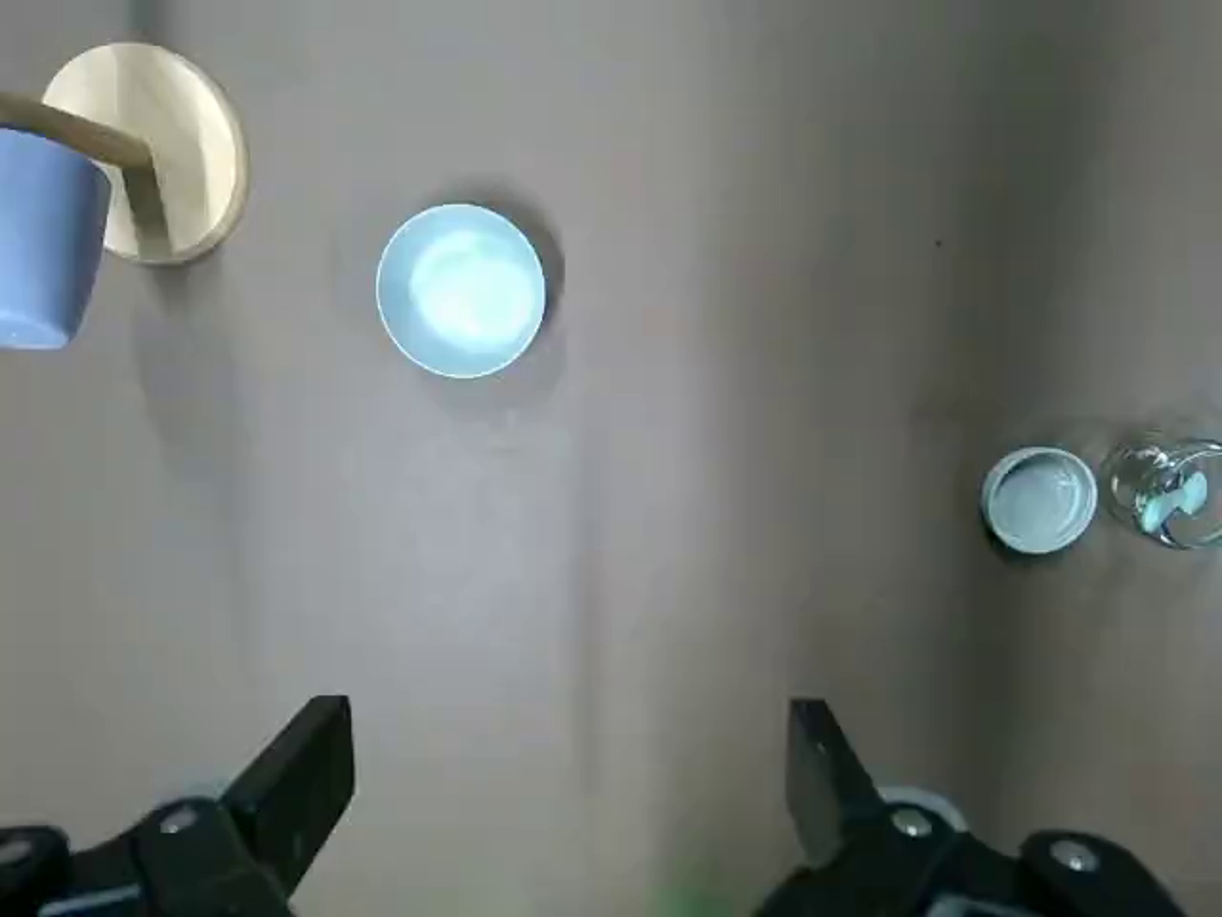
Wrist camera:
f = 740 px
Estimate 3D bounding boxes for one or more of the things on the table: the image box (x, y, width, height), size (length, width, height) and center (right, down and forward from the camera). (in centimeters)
- light blue bowl: [376, 204, 170, 174], [12.0, 12.0, 2.2], [-11.1, -12.4, 55.8] cm

